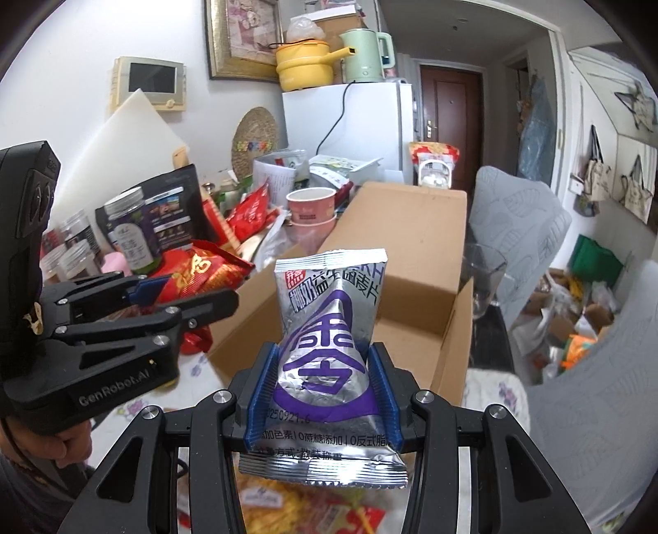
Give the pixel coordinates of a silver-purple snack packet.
(333, 328)
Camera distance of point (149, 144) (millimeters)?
423
